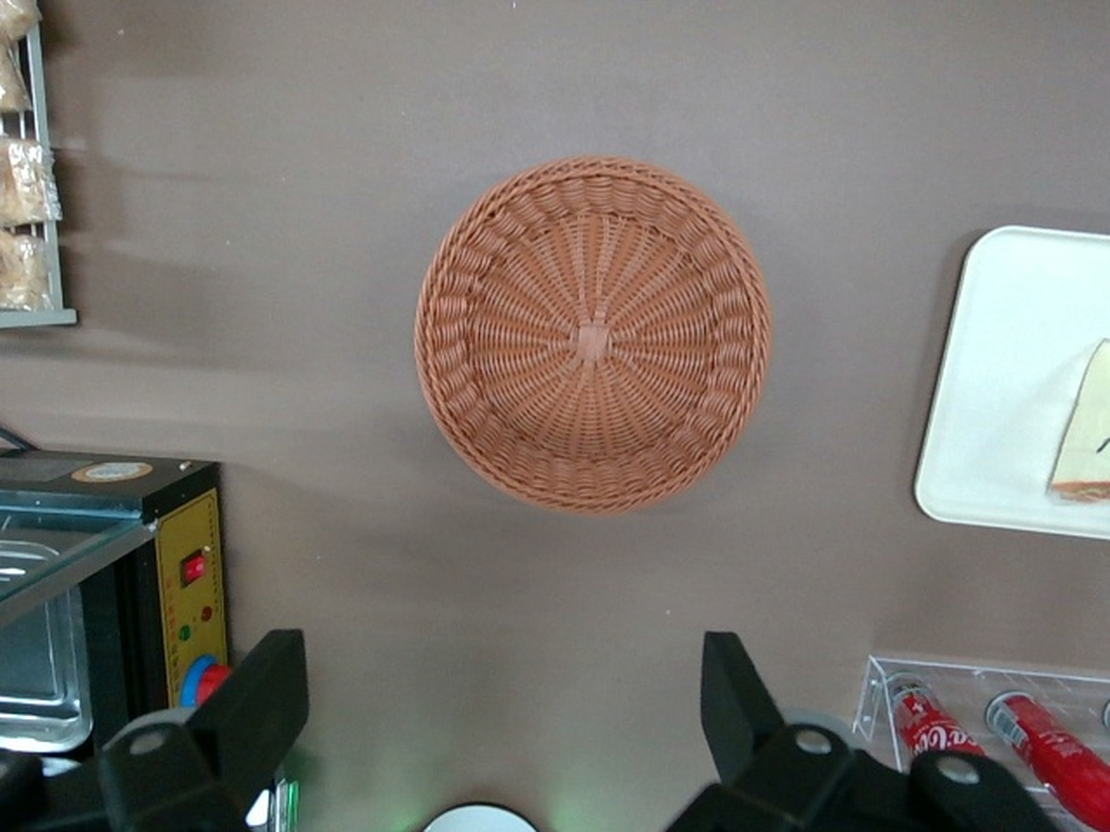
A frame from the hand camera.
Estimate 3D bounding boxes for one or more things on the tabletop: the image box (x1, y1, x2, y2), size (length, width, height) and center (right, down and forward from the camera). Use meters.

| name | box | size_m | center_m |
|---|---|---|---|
| round wicker basket | [416, 156, 770, 513] | [0.284, 0.283, 0.055] | [0.032, -0.066, 0.585] |

